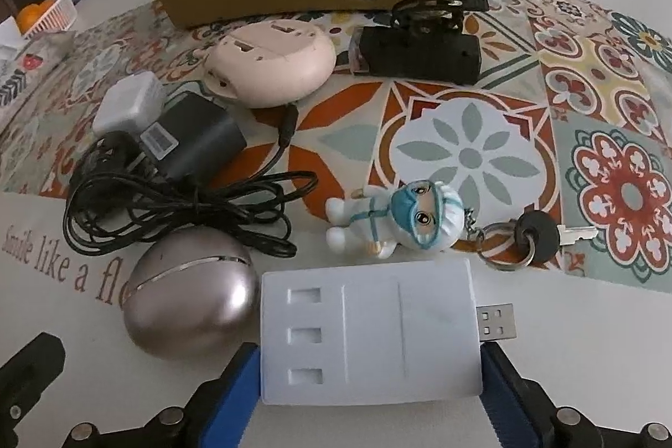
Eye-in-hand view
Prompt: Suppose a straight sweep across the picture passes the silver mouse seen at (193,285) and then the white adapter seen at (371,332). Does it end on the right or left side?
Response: right

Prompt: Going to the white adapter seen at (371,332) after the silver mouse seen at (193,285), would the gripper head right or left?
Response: right

